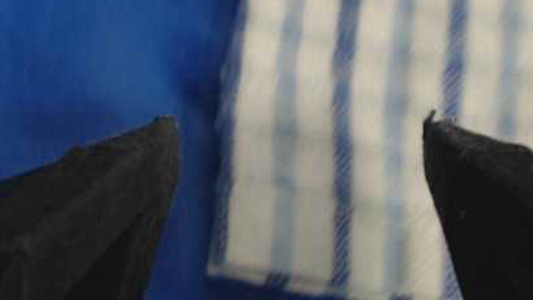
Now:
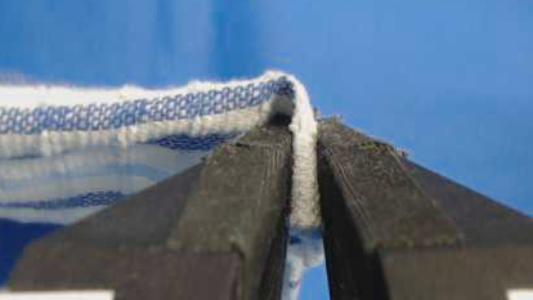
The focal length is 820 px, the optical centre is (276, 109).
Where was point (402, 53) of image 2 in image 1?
out of view
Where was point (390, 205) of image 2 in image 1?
on the gripper
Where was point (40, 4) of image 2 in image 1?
out of view
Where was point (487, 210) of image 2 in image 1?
on the gripper
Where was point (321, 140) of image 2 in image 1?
on the gripper
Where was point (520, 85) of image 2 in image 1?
out of view
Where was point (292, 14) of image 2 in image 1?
out of view
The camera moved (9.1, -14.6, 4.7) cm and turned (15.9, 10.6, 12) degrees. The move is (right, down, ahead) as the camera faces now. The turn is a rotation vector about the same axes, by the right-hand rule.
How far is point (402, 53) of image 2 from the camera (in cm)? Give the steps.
Match in image 1: out of view, so can't triangulate
Depth by eye ≈ 31.2 cm
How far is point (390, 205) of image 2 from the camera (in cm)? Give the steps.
Match in image 1: it moves with the camera, so can't triangulate
Depth by eye ≈ 9.6 cm
